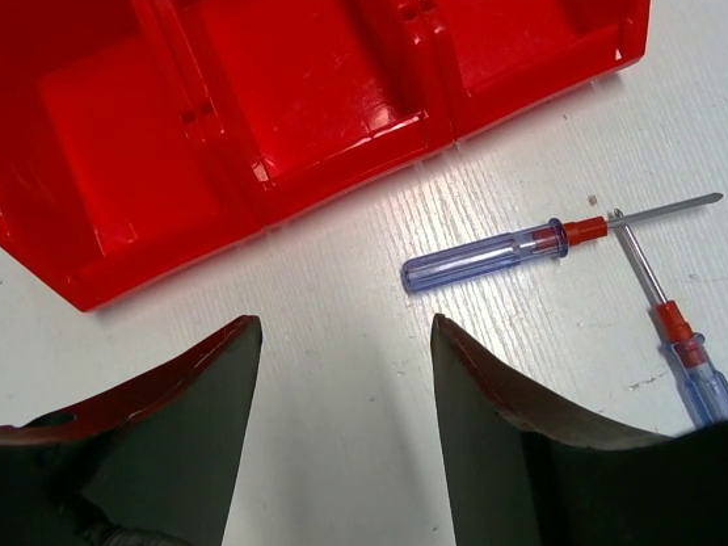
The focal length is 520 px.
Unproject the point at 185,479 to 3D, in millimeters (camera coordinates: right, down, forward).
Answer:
(-31, 36, 90)

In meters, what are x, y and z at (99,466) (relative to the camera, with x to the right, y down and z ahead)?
(-0.032, 0.023, 0.061)

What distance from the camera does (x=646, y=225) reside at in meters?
0.308

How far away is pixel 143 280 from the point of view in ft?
0.988

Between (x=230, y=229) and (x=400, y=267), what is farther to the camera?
(x=400, y=267)

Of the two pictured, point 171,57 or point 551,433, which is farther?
point 171,57

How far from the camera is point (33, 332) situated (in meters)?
0.331

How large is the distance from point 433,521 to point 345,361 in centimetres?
10.6

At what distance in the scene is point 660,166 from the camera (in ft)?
1.019

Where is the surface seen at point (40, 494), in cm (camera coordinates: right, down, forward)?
(-3.3, 2.3, 5.2)

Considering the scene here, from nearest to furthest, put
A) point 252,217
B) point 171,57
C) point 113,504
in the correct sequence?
point 113,504 → point 171,57 → point 252,217

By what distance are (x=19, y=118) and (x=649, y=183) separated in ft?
1.258

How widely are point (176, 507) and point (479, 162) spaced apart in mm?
279

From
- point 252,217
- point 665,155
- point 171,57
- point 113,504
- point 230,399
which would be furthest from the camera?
point 665,155

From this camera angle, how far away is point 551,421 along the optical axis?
7.6 cm

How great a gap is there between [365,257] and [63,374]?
0.207 m

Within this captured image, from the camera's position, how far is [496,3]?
0.326 meters

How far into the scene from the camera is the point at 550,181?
0.315 m

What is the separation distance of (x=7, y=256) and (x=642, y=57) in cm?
41.6

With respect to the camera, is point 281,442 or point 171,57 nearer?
point 171,57

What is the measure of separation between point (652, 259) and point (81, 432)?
12.55 inches

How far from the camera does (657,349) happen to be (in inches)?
11.75

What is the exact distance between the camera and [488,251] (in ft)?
0.983
